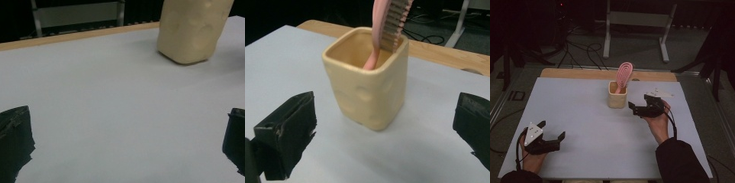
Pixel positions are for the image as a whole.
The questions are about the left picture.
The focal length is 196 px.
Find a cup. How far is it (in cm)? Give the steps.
Pixel: (190, 28)
Endpoints: (159, 32), (221, 32)
Size in pixels = 221 - 159 = 62 px
True size ≈ 9.9 cm
Distance from the camera = focal length · true size / size in pixels = 196 · 9.9 / 62 = 31.3 cm
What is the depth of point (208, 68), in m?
0.330
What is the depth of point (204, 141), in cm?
20.4
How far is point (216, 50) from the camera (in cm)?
39.1
